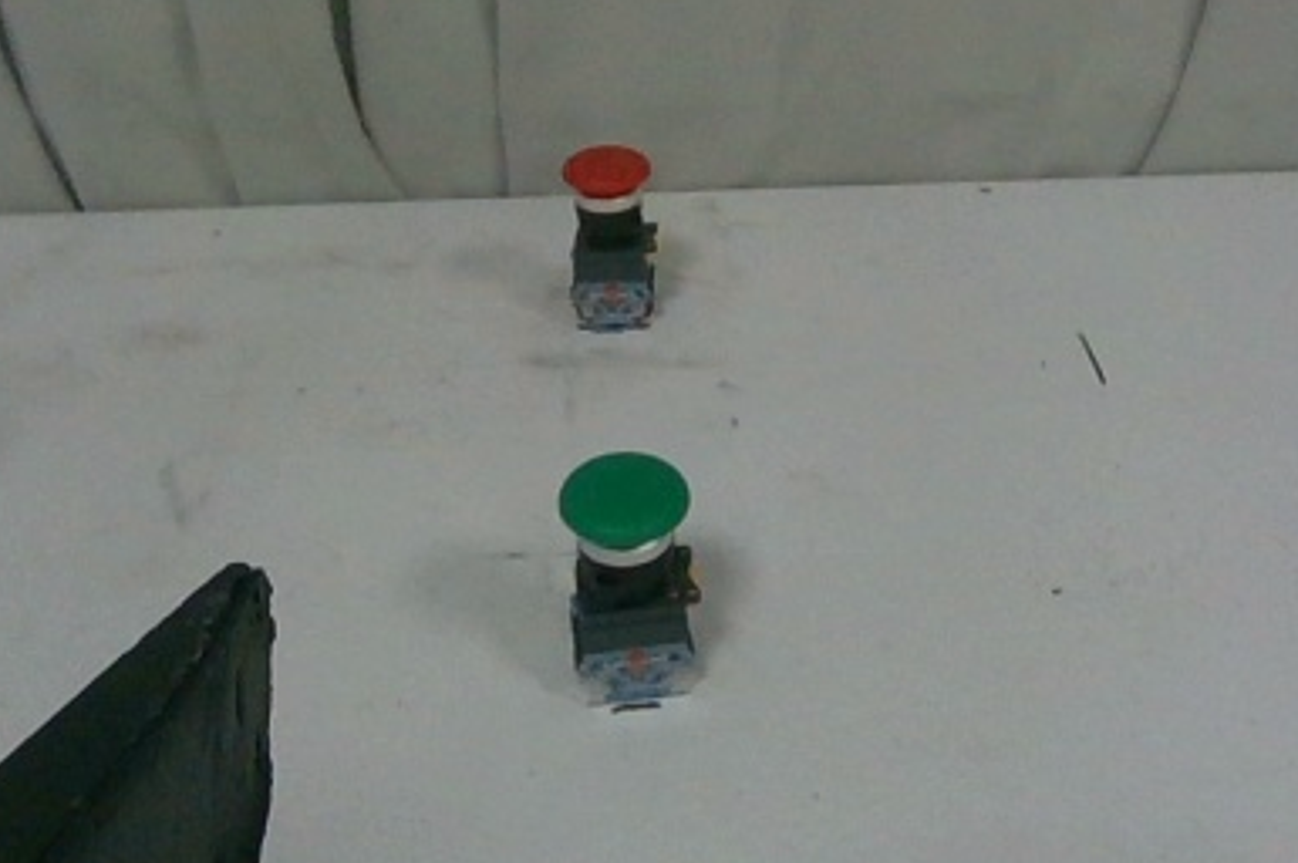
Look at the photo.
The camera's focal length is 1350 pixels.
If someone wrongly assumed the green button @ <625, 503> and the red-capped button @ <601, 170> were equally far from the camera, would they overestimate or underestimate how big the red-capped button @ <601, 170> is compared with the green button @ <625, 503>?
underestimate
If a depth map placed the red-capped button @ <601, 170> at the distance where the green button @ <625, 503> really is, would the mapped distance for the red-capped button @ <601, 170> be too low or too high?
too low
